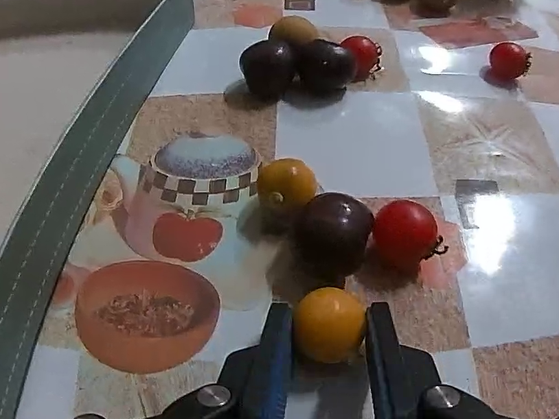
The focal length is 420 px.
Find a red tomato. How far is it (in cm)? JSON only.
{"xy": [404, 225], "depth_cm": 13.7}
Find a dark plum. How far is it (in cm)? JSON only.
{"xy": [334, 229], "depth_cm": 13.1}
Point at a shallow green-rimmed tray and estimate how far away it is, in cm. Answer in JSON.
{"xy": [72, 164], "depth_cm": 13.0}
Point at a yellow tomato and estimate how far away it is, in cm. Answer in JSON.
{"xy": [329, 324], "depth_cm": 11.3}
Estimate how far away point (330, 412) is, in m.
0.117
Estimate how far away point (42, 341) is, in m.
0.118
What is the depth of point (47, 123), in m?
0.171
